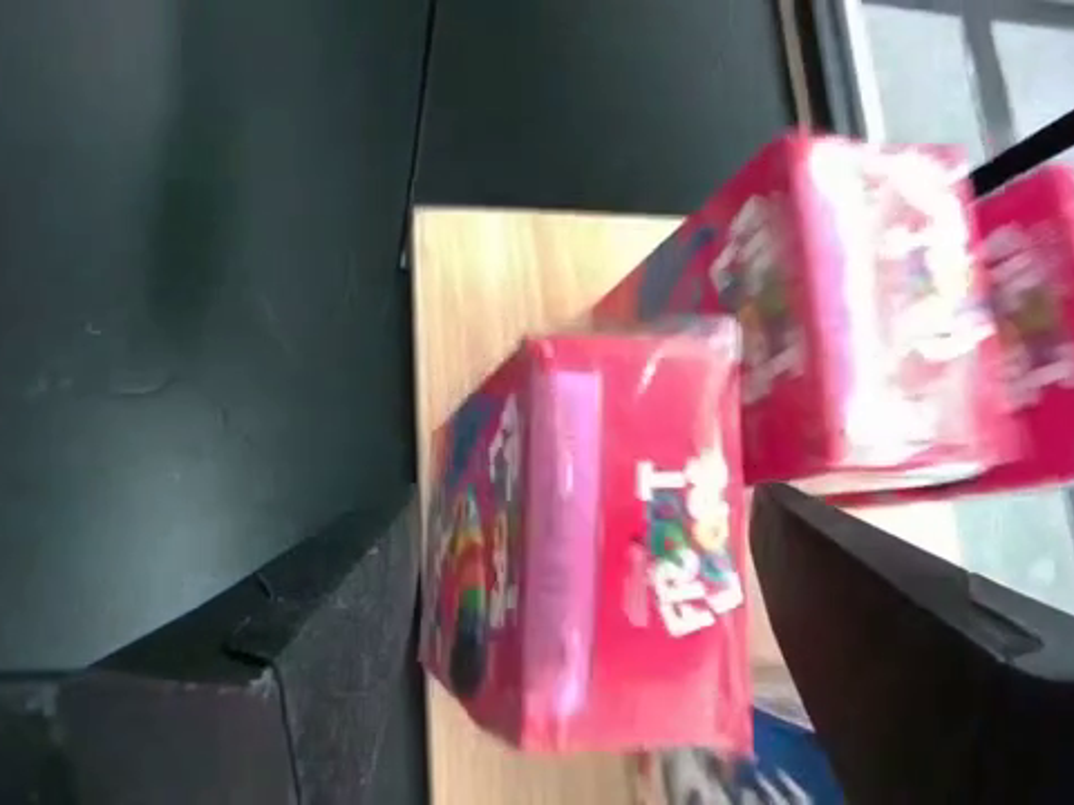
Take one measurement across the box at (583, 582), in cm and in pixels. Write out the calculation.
Actual span ≈ 6.1 cm
Edges: (578, 335), (587, 748)
Span in pixels = √((587 − 578)² + (748 − 335)²) = 413 px
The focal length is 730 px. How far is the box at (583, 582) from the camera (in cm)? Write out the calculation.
Distance from the camera = focal length × actual span ÷ span in pixels = 730 × 6.1 ÷ 413 = 10.8 cm
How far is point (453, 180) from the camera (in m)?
0.31
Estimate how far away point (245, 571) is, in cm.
26.0
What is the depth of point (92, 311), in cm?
26.5
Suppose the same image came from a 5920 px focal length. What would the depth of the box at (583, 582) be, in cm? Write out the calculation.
Distance from the camera = focal length × actual span ÷ span in pixels = 5920 × 6.1 ÷ 413 = 87.4 cm
